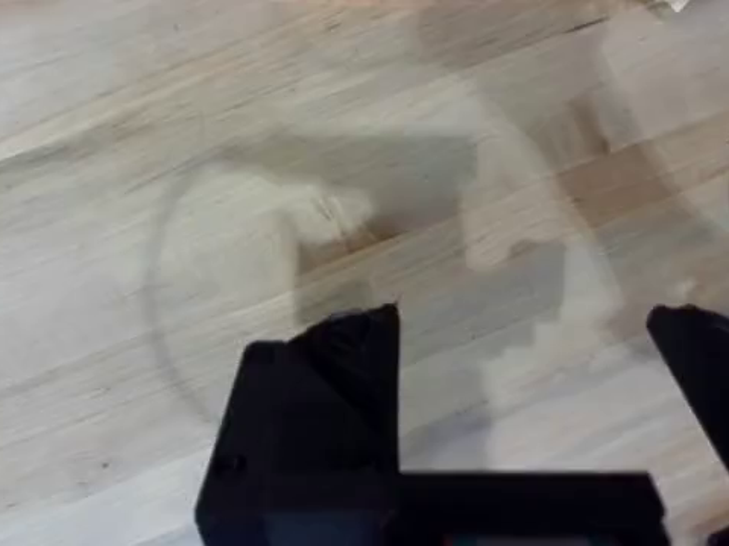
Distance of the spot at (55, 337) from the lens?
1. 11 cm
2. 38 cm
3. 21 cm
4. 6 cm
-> 2
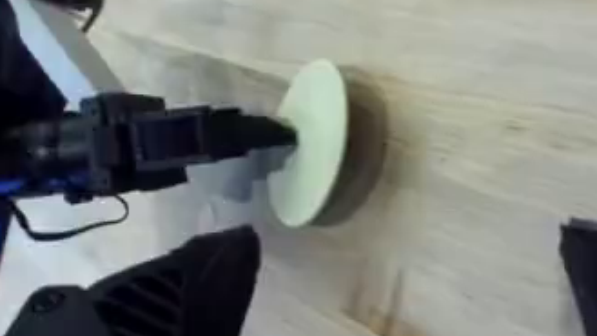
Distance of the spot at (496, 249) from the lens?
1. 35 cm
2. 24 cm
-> 1
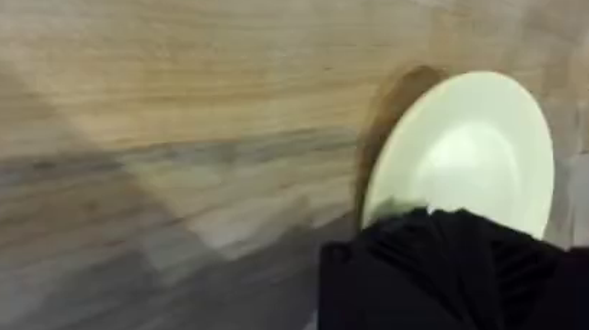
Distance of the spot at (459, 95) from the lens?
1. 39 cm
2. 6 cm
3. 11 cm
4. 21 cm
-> 4
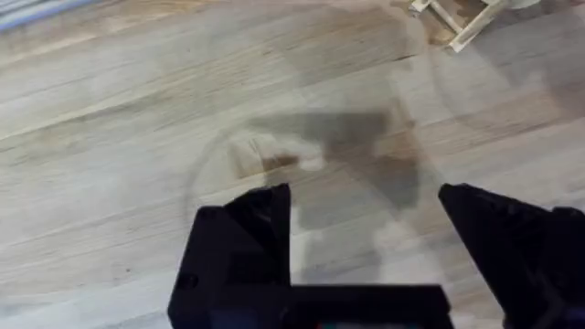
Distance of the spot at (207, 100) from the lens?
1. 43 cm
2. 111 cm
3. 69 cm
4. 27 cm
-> 1
